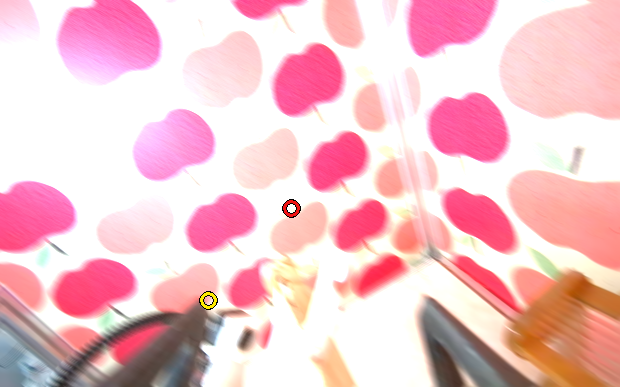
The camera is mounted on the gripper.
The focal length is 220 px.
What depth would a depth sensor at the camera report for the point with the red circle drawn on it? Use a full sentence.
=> The camera depth at the point with the red circle drawn on it is 599 millimetres.
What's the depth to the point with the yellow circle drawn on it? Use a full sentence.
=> From the viewpoint of this photo, the point with the yellow circle drawn on it is 620 millimetres away.
